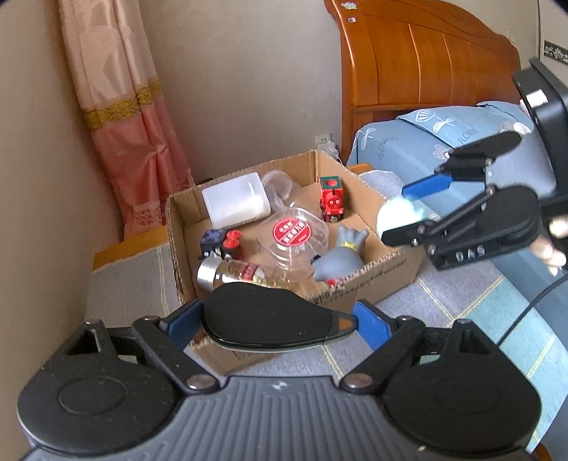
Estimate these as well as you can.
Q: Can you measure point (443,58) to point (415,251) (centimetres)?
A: 127.6
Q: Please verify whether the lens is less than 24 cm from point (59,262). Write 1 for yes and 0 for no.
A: 0
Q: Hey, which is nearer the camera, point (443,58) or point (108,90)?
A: point (108,90)
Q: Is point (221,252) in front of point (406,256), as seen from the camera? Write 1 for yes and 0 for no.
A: 0
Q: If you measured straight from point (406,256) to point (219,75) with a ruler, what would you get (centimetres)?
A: 93.9
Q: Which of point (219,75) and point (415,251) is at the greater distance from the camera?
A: point (219,75)
